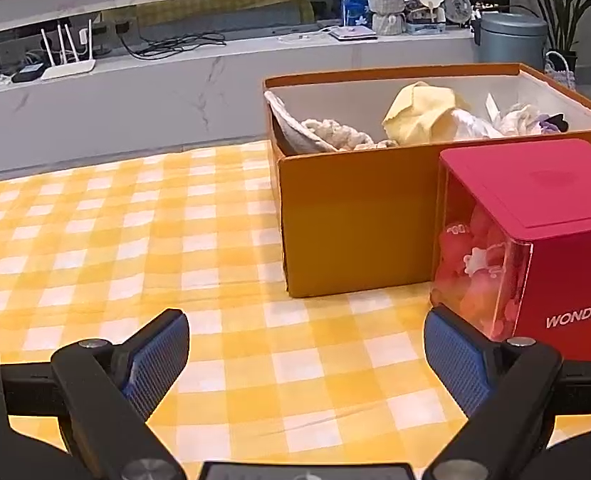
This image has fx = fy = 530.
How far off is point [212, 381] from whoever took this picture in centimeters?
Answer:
33.1 cm
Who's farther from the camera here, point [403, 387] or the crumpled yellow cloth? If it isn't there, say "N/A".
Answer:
The crumpled yellow cloth
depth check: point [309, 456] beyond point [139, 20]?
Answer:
No
